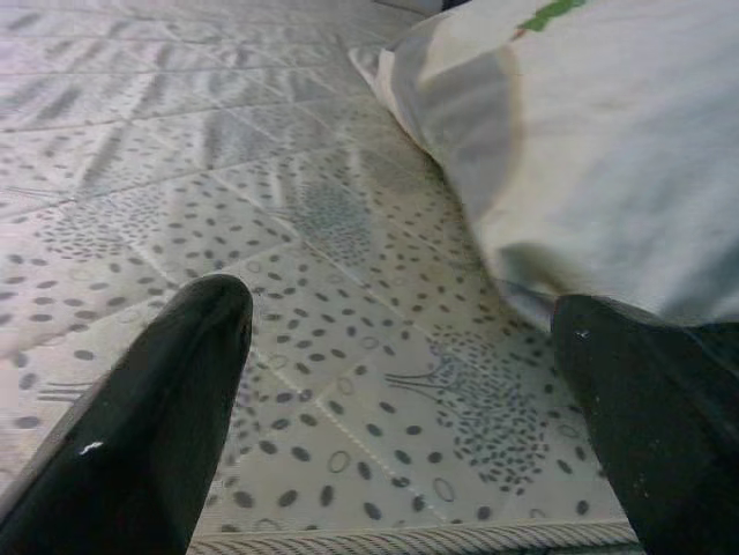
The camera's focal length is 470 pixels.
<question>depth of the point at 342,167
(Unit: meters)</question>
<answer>0.444</answer>
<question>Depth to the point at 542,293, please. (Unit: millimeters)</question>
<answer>209</answer>
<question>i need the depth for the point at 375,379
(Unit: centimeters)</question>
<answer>25.3</answer>
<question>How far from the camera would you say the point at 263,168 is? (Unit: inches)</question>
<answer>15.6</answer>
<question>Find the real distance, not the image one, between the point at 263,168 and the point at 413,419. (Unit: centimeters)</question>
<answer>25.5</answer>
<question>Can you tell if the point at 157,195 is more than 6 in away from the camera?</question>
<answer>yes</answer>
